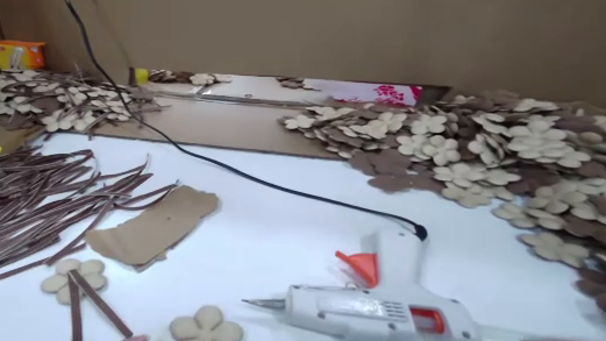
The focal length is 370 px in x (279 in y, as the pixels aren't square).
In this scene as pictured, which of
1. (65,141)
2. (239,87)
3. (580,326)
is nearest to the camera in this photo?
(580,326)

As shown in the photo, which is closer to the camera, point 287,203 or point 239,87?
point 287,203

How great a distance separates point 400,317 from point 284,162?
24.2 centimetres

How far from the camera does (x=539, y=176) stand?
471 millimetres

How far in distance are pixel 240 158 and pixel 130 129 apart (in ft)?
0.56

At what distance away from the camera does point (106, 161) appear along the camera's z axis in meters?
0.39

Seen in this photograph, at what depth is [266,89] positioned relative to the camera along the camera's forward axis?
66.5 cm

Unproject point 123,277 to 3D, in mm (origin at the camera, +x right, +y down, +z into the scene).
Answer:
(-136, 108, 263)

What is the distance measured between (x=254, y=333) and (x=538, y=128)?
0.42 metres

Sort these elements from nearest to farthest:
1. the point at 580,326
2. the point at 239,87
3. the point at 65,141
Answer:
the point at 580,326, the point at 65,141, the point at 239,87

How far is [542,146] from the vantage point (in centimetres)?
46.8

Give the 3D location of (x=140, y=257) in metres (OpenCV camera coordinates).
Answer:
(-0.130, 0.092, 0.279)

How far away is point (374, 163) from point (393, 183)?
3.7 centimetres

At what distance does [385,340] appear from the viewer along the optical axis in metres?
0.26

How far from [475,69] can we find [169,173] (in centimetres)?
44.7

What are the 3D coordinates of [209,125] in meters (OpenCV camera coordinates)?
(-0.134, -0.086, 0.503)

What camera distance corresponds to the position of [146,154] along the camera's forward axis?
0.42 m

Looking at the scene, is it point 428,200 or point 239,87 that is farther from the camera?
point 239,87

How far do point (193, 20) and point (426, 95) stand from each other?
37.5 centimetres

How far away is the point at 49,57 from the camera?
50.0cm

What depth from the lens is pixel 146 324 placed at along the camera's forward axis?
0.24 m

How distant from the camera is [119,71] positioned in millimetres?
539

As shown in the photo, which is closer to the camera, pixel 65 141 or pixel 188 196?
pixel 188 196
